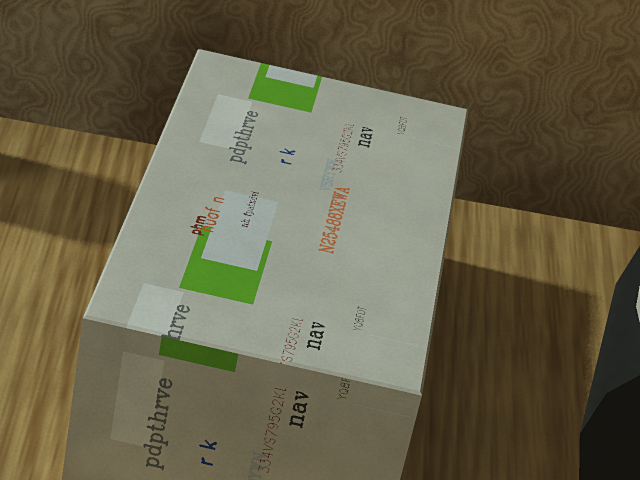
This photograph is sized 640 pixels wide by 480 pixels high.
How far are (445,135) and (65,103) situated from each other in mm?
218

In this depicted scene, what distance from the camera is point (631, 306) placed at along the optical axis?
468 mm

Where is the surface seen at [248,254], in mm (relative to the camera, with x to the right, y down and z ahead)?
(-22, 4, 589)

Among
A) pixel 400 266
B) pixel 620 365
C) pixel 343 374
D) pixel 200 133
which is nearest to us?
pixel 620 365

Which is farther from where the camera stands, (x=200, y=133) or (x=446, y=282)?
(x=446, y=282)

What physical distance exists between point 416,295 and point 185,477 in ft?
0.289

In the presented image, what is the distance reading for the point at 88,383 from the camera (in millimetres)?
563

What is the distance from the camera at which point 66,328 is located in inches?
25.52

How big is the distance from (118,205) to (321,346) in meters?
0.178

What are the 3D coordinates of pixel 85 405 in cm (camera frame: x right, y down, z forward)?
(-6.9, 4.8, 56.7)

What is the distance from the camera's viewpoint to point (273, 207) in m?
0.613

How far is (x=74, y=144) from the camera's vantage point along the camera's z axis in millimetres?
743

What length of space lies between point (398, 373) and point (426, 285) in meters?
0.047

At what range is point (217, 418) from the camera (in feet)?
1.847

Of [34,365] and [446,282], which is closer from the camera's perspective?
[34,365]

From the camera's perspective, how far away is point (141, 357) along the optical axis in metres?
0.555

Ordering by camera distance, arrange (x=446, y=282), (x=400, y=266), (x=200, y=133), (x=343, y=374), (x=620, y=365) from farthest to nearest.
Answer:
(x=446, y=282)
(x=200, y=133)
(x=400, y=266)
(x=343, y=374)
(x=620, y=365)

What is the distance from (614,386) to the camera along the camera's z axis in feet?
1.442

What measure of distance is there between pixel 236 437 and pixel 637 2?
1.001ft

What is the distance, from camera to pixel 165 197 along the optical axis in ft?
1.991

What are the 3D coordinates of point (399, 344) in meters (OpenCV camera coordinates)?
(0.023, 0.030, 0.565)

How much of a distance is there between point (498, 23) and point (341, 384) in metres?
0.281

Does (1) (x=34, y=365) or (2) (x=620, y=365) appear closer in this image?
(2) (x=620, y=365)
